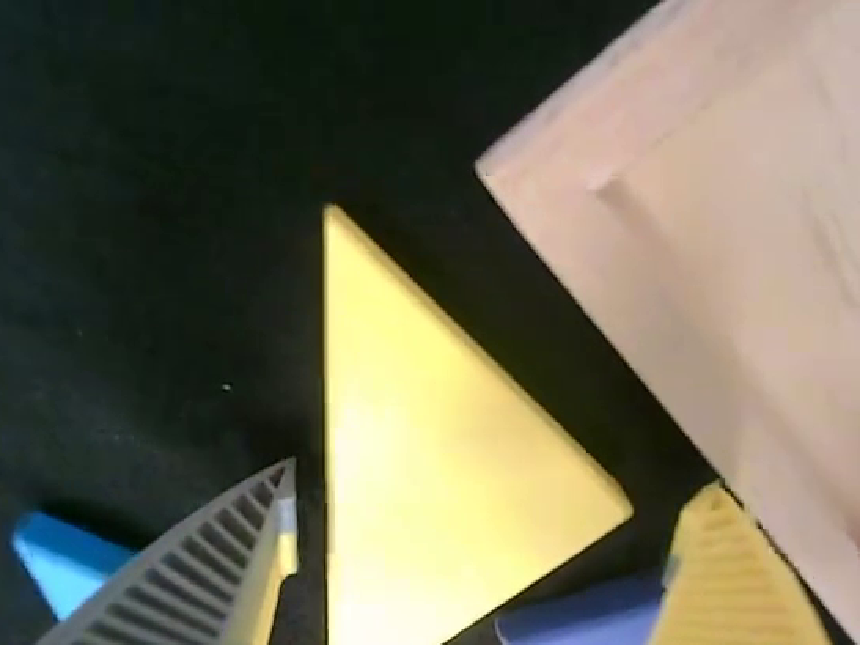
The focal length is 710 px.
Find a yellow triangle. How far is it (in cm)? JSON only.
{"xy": [423, 457], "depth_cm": 10.8}
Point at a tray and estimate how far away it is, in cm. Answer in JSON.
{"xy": [565, 132], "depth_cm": 8.6}
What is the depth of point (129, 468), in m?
0.11
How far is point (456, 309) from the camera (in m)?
0.10
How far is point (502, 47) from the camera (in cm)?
8.3
